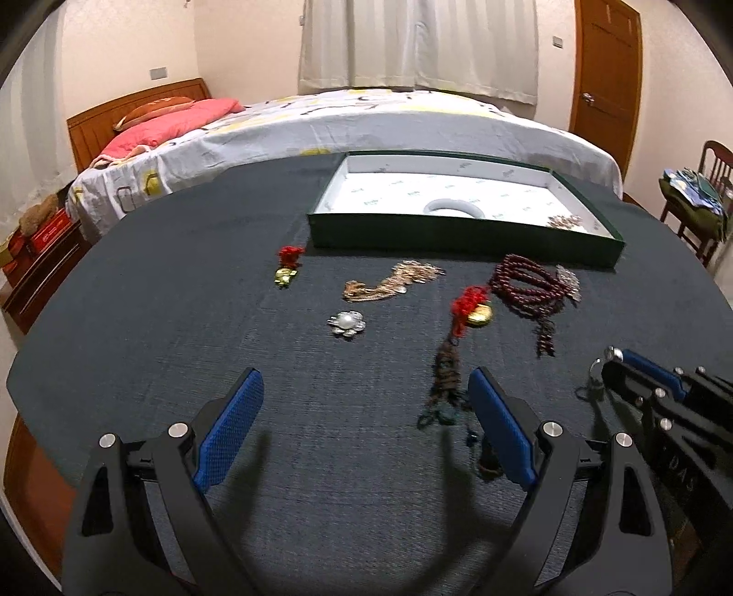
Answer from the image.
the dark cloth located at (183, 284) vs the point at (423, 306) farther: dark cloth located at (183, 284)
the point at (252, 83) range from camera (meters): 1.545
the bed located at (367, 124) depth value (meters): 0.556
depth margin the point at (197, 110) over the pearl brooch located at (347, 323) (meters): 0.855
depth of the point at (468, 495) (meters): 0.105
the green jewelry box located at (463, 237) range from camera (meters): 0.229
